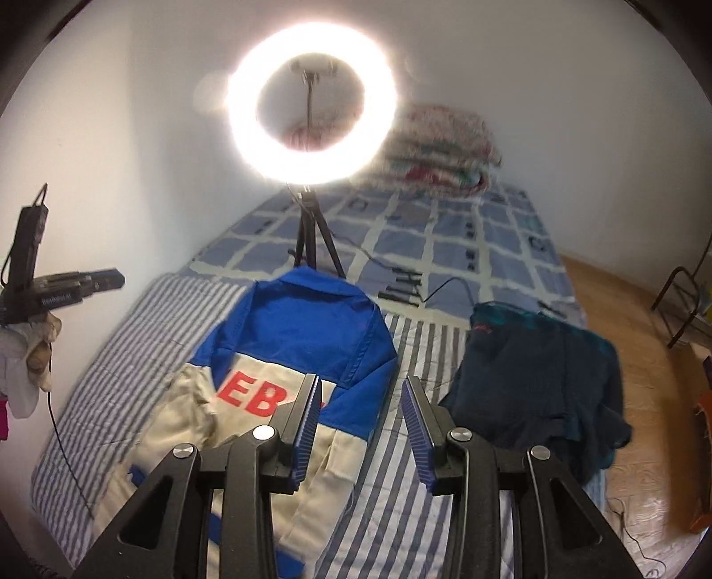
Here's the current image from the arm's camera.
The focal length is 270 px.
What depth does the camera see the spot at pixel (474, 143) at in m? Just the number. Answer: 0.702
Tell me the distance between the spot at pixel (422, 316) and the spot at pixel (394, 179). Give it in m. Just the number. Answer: 0.658
Depth of the spot at pixel (422, 316) from the viewer in m? Just the number. Answer: 0.492
If I drew a straight line from the spot at pixel (474, 143) to the spot at pixel (158, 264), how long would it be in m? Just the number. Answer: 0.995
The spot at pixel (158, 264) is how far from the camera in m? Just the number. Answer: 0.566
The spot at pixel (176, 228) and the spot at pixel (224, 255): distance in m? Just the number. Answer: 0.167
